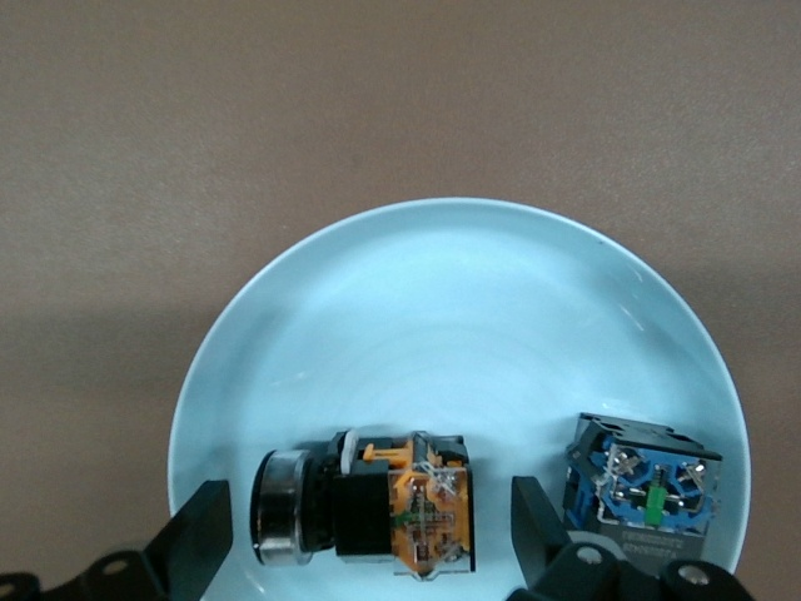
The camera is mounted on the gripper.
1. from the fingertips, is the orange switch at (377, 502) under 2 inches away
yes
